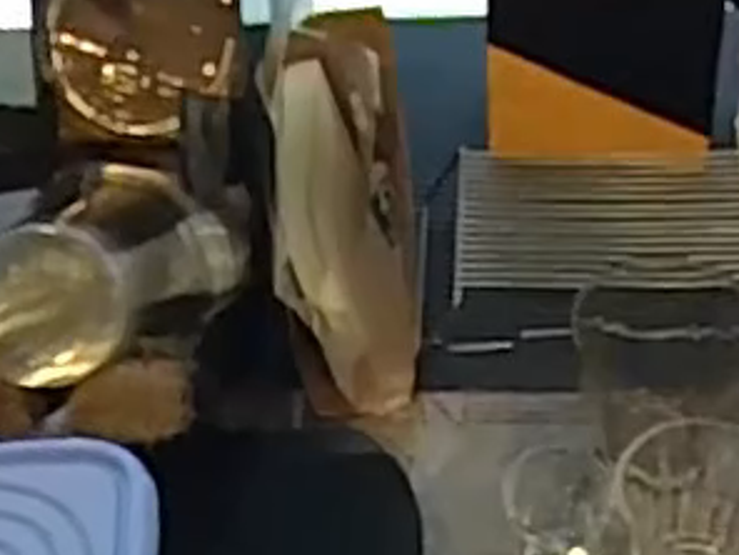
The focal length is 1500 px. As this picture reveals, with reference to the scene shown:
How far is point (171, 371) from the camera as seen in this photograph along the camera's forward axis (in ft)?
1.814

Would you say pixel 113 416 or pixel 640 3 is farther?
pixel 640 3

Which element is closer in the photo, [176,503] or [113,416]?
[113,416]

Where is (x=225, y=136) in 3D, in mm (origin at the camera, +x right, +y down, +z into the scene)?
(-67, -66, 707)

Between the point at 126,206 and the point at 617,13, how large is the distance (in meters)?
0.281

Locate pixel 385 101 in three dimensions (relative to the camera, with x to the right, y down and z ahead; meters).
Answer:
(0.007, -0.078, 0.672)

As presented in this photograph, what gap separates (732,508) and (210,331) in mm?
250

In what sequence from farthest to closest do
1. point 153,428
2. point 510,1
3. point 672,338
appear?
point 510,1, point 672,338, point 153,428

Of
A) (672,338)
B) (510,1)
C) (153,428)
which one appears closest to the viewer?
(153,428)

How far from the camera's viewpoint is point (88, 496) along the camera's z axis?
44.5cm

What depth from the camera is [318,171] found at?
2.316 ft

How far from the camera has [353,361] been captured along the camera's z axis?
0.701 meters

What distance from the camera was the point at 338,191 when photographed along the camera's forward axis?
711 millimetres

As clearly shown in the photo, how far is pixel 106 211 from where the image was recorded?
624 mm

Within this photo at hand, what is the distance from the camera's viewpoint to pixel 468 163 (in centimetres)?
76.0

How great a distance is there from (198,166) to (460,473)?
0.187 metres

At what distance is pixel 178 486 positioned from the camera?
2.202 ft

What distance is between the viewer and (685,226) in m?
0.749

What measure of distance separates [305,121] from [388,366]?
0.121m

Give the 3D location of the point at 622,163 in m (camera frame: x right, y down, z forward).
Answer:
(0.134, -0.060, 0.795)

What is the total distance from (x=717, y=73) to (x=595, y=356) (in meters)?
0.196

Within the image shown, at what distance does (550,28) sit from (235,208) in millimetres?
186

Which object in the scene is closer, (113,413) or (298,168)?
(113,413)
